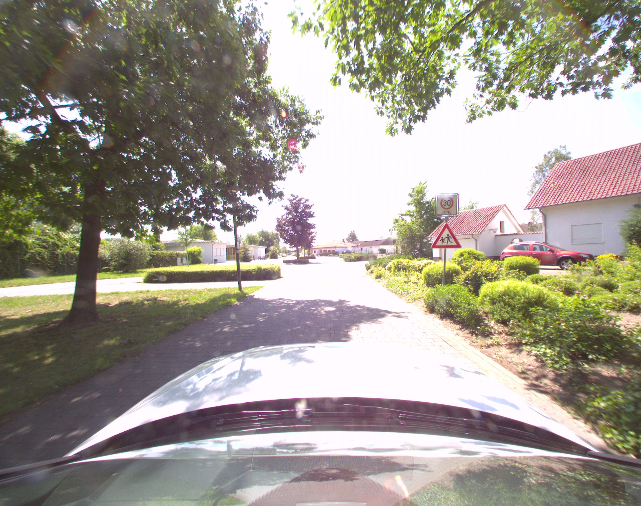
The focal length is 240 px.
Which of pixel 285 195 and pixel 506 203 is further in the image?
pixel 506 203

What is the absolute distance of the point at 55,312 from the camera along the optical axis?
6407 mm

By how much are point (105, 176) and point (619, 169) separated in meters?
27.3

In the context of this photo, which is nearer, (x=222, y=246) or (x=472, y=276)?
(x=472, y=276)

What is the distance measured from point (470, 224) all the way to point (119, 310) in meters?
23.9

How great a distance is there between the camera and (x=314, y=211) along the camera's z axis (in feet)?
122

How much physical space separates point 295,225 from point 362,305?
2917 cm

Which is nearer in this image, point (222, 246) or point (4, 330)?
point (4, 330)

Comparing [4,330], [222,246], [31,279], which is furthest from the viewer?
[222,246]

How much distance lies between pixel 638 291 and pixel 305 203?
114 feet

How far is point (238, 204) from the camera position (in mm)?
8626

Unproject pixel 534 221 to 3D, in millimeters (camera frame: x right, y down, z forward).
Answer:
(27495, -3975, 31521)

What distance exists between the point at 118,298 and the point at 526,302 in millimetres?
11574

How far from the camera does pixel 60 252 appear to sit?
16.4 meters

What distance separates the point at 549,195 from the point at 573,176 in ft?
9.44

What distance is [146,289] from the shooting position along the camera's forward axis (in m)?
9.79

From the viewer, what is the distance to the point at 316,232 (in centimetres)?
6017

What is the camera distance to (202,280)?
42.3 feet

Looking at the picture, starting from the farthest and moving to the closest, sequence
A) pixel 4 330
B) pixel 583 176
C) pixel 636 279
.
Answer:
1. pixel 583 176
2. pixel 636 279
3. pixel 4 330

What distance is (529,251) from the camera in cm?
1402

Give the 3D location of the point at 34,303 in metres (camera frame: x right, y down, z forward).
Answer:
(-9.07, 1.59, 7.49)

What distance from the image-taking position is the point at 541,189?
64.2 ft

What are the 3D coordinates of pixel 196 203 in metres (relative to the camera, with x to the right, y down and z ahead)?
(-4.11, -1.52, 7.67)
